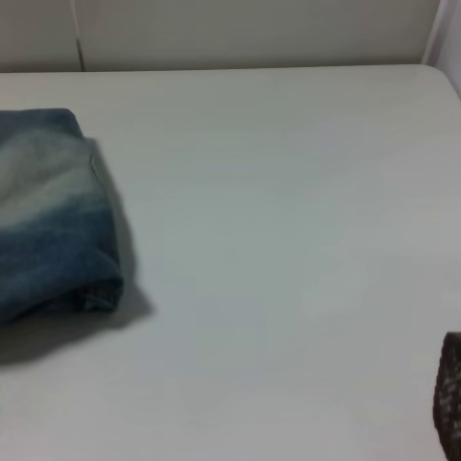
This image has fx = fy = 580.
> Is the shorts near (4, 221) less than 80cm from the gripper's fingertips?
[A] Yes [B] No
[A]
